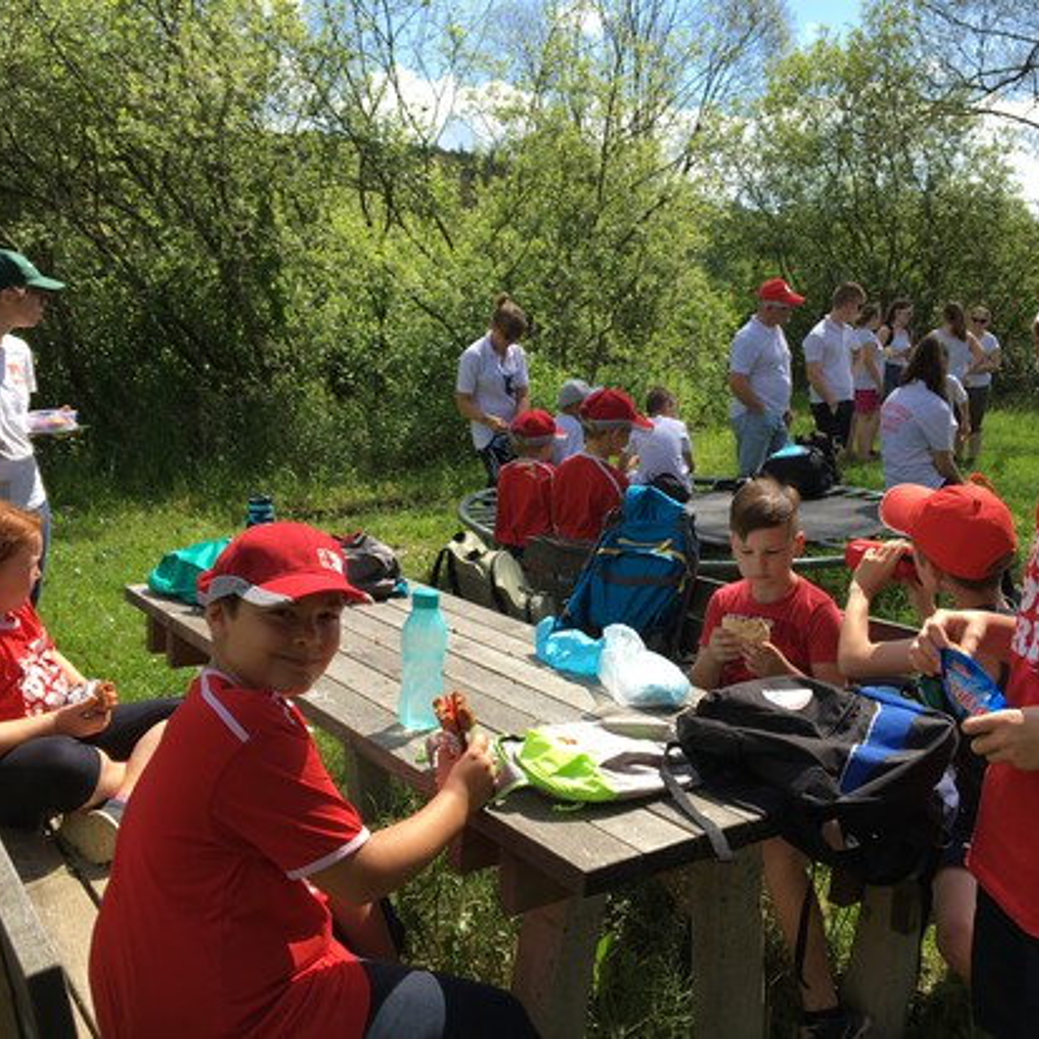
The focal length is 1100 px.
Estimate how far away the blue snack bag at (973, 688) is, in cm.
199.8
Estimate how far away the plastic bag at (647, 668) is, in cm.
291.0
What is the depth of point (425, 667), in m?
2.938
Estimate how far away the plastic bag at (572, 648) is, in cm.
329.1
